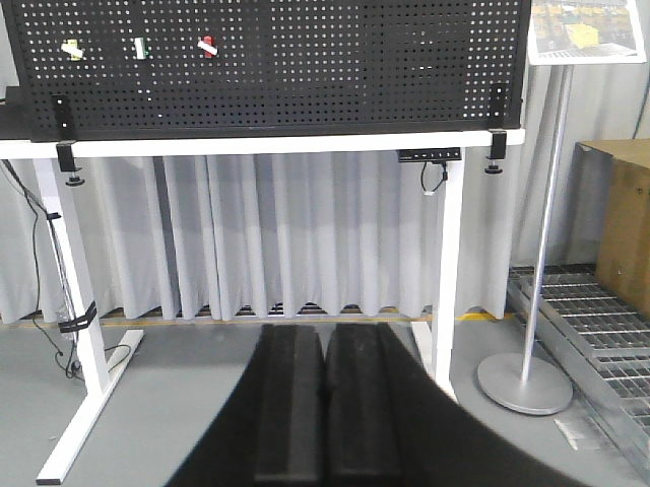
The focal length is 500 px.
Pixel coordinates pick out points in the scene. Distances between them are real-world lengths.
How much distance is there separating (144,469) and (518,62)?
1.315m

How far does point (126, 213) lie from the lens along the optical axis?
1823 mm

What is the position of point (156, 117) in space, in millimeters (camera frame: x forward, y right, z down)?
(1010, -335, -222)

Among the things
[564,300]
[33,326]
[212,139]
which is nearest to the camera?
[212,139]

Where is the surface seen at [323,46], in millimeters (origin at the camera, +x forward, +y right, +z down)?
(971, -2, -351)

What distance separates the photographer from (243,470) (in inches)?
2.69

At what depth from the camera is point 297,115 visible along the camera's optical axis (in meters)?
1.016

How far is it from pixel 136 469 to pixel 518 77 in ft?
4.300

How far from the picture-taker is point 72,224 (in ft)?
4.492

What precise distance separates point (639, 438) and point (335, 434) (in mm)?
1487

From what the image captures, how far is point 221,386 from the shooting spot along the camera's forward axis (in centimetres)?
160.6

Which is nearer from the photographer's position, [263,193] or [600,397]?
[600,397]

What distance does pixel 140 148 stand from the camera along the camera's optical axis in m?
1.011

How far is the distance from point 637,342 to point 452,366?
0.548 meters

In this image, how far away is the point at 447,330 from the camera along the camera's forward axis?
1.479m

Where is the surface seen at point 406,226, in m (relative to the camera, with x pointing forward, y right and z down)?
(1.828, 0.301, -0.003)

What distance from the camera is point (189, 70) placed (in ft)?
3.213

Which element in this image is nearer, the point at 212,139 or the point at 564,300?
the point at 212,139

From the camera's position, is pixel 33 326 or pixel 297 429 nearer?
pixel 297 429

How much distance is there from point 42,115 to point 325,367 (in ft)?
3.593

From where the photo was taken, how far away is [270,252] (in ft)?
6.188

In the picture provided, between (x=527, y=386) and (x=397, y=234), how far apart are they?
659 millimetres

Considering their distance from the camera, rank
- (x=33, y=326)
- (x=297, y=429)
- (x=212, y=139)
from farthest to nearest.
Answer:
(x=33, y=326)
(x=212, y=139)
(x=297, y=429)
